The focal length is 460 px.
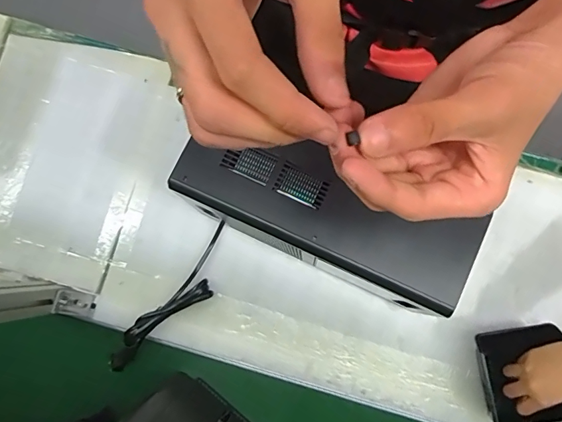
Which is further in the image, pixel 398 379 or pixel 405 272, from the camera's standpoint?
pixel 398 379

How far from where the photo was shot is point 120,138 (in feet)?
2.506

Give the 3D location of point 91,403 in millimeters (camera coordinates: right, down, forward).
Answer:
(-294, 298, 726)

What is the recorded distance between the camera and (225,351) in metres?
0.698

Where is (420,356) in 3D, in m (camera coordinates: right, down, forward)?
(0.207, 0.216, 0.669)

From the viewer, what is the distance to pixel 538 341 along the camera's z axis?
60.2 cm

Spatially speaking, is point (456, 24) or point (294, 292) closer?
point (456, 24)

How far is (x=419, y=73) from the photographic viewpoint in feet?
1.295

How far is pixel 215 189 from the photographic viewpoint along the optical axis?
0.533 meters

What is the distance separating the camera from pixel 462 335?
25.88 inches

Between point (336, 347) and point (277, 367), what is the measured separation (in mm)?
92

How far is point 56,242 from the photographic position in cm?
73.5

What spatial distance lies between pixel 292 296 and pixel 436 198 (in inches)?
20.23

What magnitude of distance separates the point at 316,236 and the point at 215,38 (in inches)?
14.19

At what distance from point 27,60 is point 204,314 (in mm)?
518

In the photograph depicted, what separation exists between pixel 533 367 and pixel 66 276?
2.233ft

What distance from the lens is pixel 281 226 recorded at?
524 mm

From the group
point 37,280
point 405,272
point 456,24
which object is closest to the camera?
point 456,24

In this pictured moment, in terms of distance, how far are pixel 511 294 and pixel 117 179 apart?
0.641m

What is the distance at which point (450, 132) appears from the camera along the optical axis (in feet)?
0.644

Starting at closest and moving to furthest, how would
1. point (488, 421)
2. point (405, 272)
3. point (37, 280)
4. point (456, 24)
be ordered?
1. point (456, 24)
2. point (405, 272)
3. point (488, 421)
4. point (37, 280)

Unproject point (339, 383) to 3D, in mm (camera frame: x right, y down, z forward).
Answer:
(87, 255, 674)
